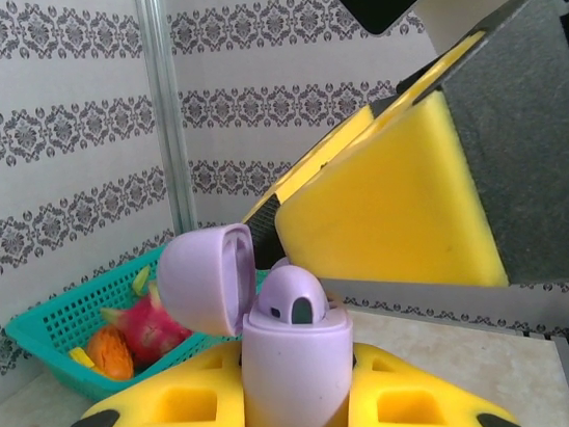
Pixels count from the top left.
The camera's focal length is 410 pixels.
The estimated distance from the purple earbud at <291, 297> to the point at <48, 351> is 519 mm.
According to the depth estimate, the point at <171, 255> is 78 mm from the camera.
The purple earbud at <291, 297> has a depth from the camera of 70 mm.
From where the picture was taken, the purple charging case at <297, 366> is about 66 mm away.
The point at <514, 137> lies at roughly 69 mm from the camera.
